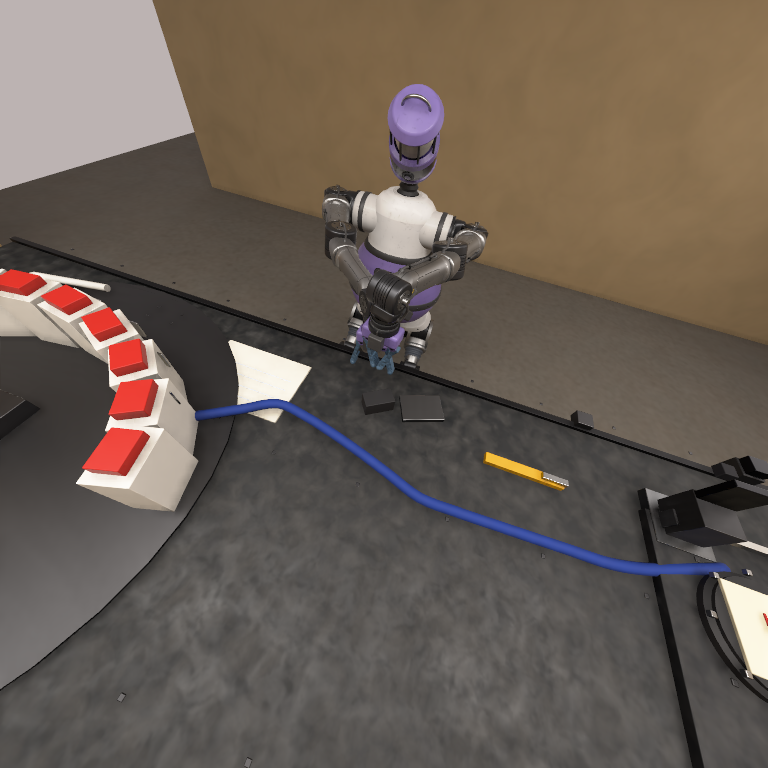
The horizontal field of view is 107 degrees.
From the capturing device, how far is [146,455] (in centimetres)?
53.9

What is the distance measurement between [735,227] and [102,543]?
3.961m

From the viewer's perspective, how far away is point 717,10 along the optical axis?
157.5cm

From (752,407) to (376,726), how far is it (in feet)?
10.941

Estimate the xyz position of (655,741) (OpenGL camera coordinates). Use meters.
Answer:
(0.497, -0.654, -0.521)

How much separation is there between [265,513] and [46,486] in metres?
0.485

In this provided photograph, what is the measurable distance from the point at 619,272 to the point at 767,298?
1.161m

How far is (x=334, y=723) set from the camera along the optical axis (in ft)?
1.606

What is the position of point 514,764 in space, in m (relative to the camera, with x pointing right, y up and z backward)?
(0.222, -0.649, -0.486)

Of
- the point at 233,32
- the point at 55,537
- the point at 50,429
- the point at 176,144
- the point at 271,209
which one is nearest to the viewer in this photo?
the point at 55,537

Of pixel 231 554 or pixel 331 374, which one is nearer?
pixel 231 554

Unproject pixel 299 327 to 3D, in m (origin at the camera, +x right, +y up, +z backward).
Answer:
(-0.634, 0.424, -2.138)

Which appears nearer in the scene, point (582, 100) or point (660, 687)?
point (660, 687)

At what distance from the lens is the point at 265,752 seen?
46.3cm

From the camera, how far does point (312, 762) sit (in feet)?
1.517

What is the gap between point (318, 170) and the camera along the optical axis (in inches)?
111.66

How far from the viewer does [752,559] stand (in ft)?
2.333

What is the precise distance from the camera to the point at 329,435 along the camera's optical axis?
2.574 feet

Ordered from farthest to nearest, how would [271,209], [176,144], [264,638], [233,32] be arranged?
1. [176,144]
2. [271,209]
3. [233,32]
4. [264,638]

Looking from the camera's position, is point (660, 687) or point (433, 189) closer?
point (660, 687)

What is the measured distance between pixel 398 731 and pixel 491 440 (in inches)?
25.11

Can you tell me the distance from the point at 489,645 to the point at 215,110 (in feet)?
13.900

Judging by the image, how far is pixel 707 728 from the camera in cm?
52.1
